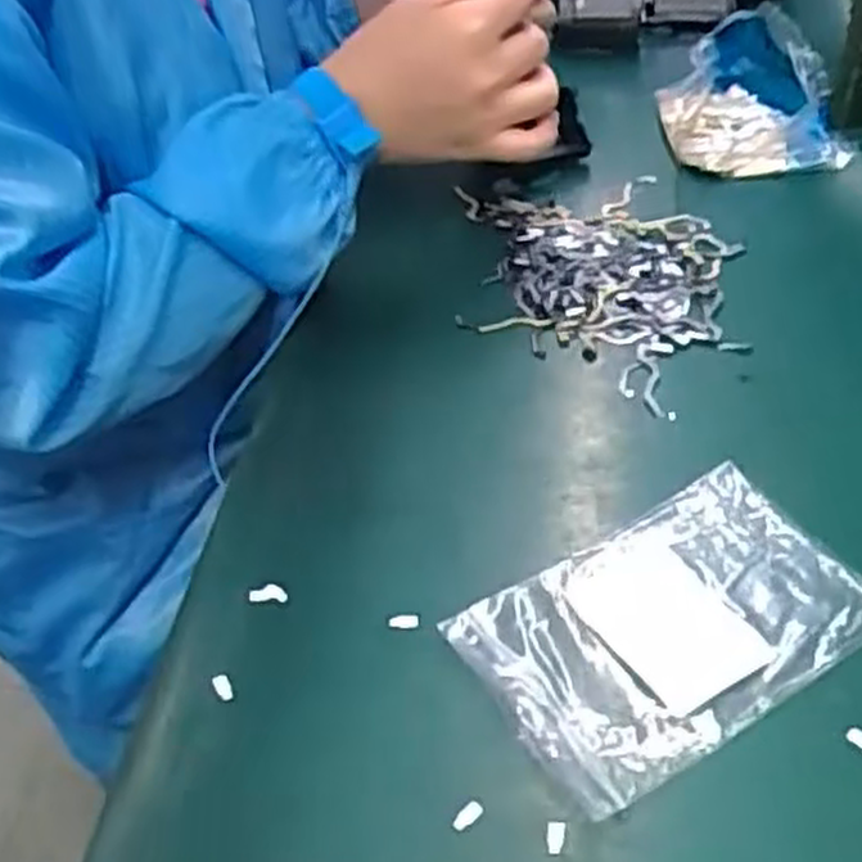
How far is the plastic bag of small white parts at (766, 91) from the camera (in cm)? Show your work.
Opposite edges: (654, 95), (830, 95)
Actual size ~ 11.4 cm
Apparent size = 830 - 654 = 176 px
Focal length ~ 1020 px
Distance from the camera = focal length * actual size / apparent size = 1020 * 11.4 / 176 = 66.1 cm
